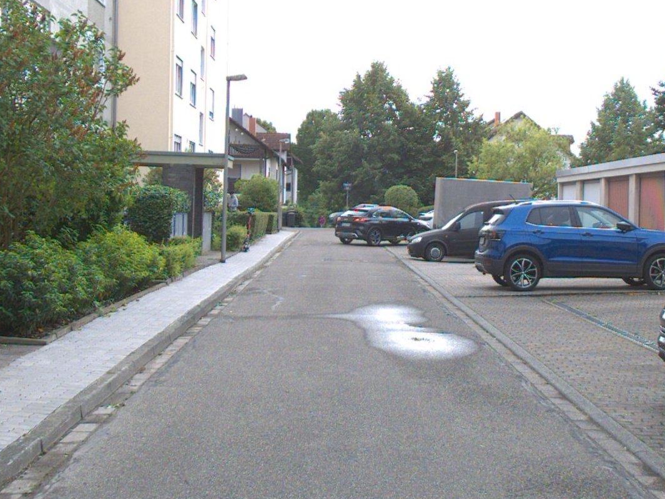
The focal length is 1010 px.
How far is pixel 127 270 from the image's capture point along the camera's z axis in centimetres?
1418

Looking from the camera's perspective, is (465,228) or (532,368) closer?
(532,368)

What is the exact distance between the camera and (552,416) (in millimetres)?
7455

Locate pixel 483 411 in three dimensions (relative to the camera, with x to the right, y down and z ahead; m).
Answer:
(1.13, 1.15, 7.57)

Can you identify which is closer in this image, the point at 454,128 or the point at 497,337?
the point at 497,337

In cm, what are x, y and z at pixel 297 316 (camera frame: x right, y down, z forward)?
(-48, 89, 1406)

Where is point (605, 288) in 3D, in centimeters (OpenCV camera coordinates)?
(499, 68, 1837)

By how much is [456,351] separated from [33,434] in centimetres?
530

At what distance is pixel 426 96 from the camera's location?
7299cm

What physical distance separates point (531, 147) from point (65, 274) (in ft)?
153

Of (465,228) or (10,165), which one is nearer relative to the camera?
(10,165)

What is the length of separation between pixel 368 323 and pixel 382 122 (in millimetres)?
57199

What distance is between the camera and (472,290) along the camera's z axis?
60.5 feet

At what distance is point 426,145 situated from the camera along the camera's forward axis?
7120cm

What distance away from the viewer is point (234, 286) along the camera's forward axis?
18731 millimetres

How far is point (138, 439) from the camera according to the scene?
682 centimetres

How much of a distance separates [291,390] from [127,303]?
19.5 feet

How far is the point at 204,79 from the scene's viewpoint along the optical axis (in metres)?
45.3

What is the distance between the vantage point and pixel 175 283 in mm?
18108

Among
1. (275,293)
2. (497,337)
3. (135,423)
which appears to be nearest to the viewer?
(135,423)

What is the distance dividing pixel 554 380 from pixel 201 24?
3684 centimetres

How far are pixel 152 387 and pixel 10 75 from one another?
4.35 m

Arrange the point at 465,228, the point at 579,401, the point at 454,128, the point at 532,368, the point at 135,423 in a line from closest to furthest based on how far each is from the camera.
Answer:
the point at 135,423, the point at 579,401, the point at 532,368, the point at 465,228, the point at 454,128
